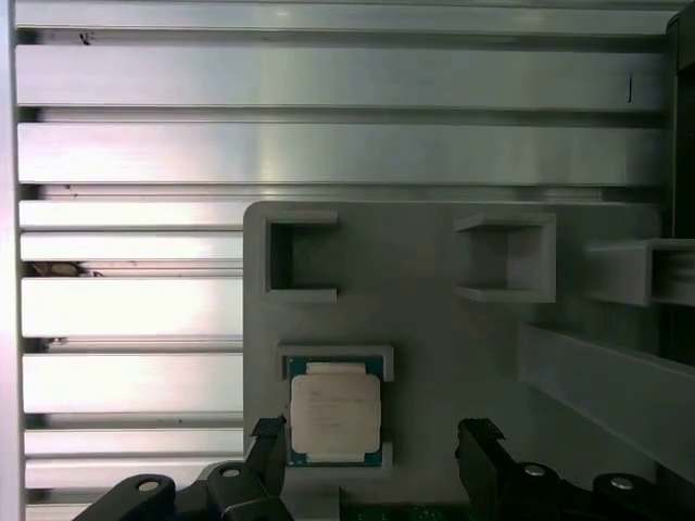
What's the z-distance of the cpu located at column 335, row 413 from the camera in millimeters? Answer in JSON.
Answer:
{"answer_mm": 204}
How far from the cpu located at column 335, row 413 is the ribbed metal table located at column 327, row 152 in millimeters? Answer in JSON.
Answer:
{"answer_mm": 130}
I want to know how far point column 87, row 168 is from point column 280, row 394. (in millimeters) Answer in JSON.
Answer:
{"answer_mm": 153}
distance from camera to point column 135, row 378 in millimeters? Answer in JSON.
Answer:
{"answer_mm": 222}
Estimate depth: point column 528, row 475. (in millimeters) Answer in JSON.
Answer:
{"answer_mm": 101}
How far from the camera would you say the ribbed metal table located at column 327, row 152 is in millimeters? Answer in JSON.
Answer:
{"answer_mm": 223}
